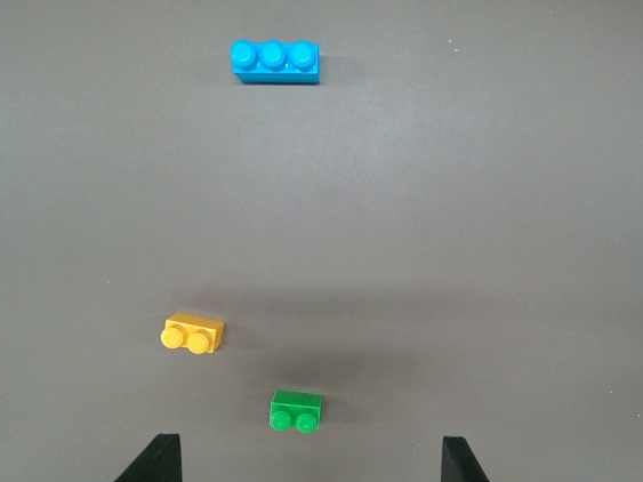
What lateral offset separates the green two-stud brick near (296, 409) from the gripper's fingertips? Reply in plain English.
Answer: Measured left/right from the fingertips, the green two-stud brick near (296, 409) sits 47 mm to the left.
vertical offset of the blue three-stud brick near (276, 62) from the tool axis in the end effector's frame? Reply in plain English.
Answer: In the gripper's frame, the blue three-stud brick near (276, 62) sits relative to its pointing line, up or down, at 264 mm up.
Which direction and how far sideways to align the fingertips with the blue three-stud brick near (276, 62)? Reply in plain English.
Answer: The left/right displacement of the blue three-stud brick near (276, 62) relative to the tool tip is 58 mm to the left.
what's the side-to-side gap from the fingers to the yellow block near (193, 334)
Reply in plain English.
Answer: Compared with the fingertips, the yellow block near (193, 334) sits off to the side by 165 mm to the left.
700 mm forward along the gripper axis — would that still leave it short of the yellow block near (193, 334)? (yes/no)
Answer: no
How far back from the lens is the green two-stud brick near (296, 409)? Reply in plain English.
Answer: Looking through the camera, the green two-stud brick near (296, 409) is about 550 mm away.
